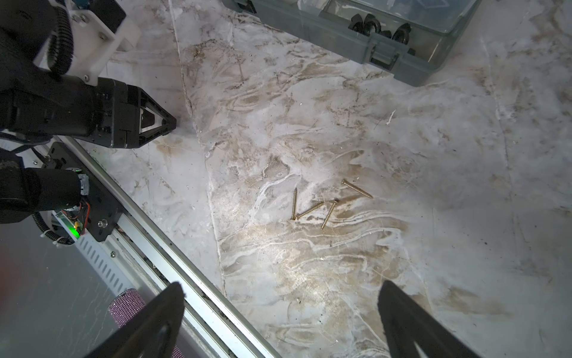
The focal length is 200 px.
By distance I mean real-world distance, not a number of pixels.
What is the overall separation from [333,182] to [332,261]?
9.1 cm

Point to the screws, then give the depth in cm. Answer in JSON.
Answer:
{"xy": [329, 214], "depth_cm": 24.9}

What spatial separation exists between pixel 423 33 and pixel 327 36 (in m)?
0.11

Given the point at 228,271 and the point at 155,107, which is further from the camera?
the point at 228,271

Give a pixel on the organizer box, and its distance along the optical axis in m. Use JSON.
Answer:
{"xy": [309, 27], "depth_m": 0.231}

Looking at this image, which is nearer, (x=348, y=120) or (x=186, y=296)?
(x=348, y=120)

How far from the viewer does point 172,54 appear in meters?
0.32

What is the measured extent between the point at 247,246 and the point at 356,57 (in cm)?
26.3

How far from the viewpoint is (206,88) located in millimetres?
305

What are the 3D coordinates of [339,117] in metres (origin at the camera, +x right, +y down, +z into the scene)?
(0.072, -0.070, 0.253)

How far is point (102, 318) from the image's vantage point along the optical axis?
1.102 ft

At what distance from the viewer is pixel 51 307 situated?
36.7 centimetres

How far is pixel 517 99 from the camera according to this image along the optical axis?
0.683 ft

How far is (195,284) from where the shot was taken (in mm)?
297

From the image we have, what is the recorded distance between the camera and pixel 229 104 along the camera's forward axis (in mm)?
294

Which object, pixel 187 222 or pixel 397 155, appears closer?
pixel 397 155

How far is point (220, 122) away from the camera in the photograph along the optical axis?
296 mm

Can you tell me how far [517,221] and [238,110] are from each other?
34.0 cm

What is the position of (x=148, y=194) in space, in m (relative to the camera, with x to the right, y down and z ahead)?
(-0.215, 0.026, 0.325)
